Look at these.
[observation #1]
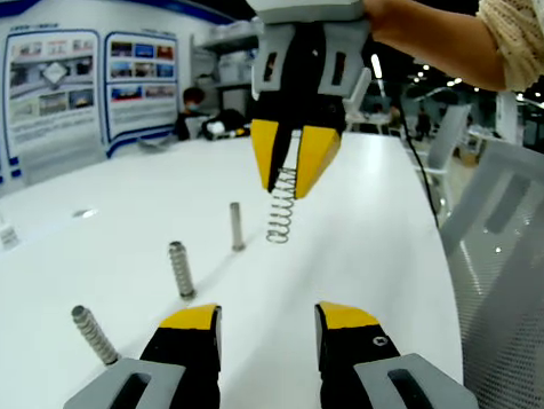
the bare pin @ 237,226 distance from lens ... 10.6 inches
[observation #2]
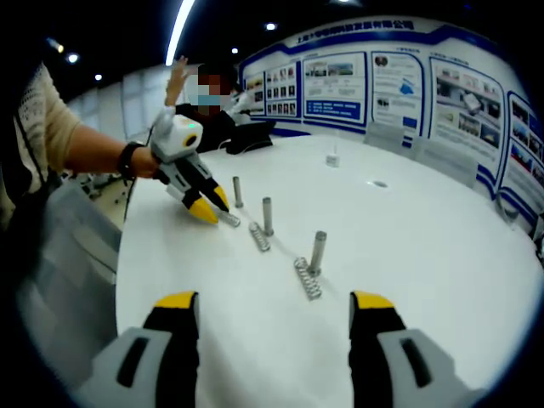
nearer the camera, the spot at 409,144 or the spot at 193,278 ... the spot at 193,278
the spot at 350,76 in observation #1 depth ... 5.1 inches
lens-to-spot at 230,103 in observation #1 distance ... 121.5 inches
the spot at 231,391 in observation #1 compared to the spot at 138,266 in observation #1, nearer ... the spot at 231,391 in observation #1
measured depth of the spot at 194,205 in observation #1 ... 16.1 inches
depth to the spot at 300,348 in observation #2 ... 4.8 inches
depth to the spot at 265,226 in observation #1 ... 13.4 inches
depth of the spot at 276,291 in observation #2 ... 7.0 inches
